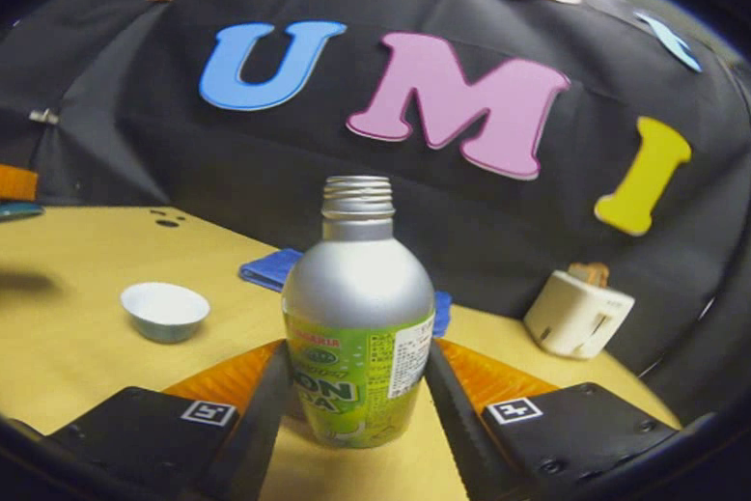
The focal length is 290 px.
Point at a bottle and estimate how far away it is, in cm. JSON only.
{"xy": [357, 329], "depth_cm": 10.3}
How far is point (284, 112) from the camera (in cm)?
51.6
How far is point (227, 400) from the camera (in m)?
0.081
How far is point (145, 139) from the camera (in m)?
0.506
